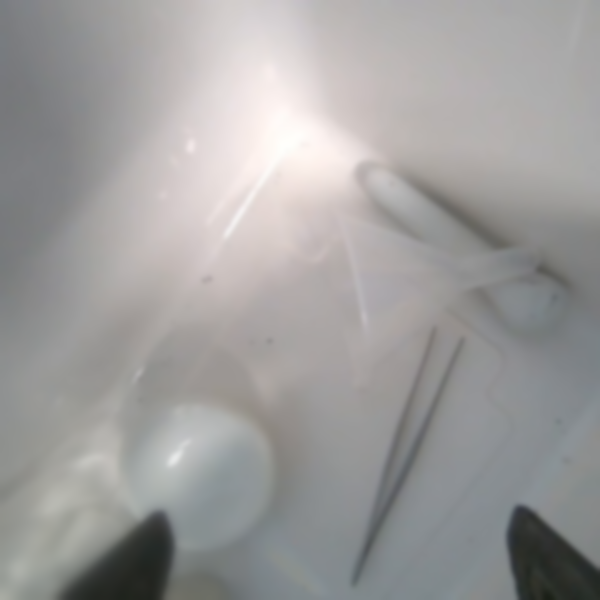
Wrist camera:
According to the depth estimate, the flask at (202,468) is 6.5 inches from the camera.
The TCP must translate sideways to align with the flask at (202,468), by 2.5 inches left.
